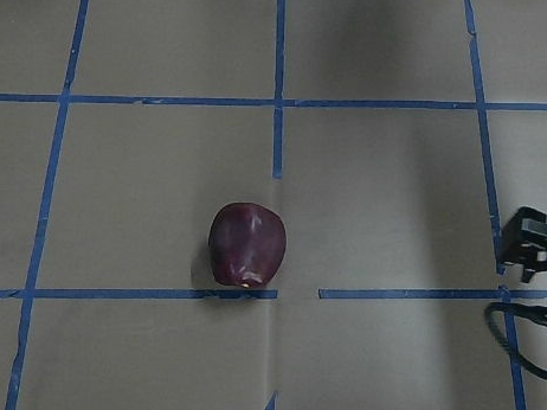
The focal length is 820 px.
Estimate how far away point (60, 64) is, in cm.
98.6
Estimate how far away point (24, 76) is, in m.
0.98
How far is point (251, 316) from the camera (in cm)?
83.9
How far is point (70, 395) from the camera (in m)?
0.79
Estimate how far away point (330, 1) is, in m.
1.05
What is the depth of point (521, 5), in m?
1.06
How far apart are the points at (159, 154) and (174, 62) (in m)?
0.12
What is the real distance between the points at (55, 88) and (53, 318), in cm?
28.4
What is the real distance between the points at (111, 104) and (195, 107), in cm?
9.7
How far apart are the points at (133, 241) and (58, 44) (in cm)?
28.6
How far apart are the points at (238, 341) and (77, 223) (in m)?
0.22
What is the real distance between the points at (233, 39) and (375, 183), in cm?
25.9
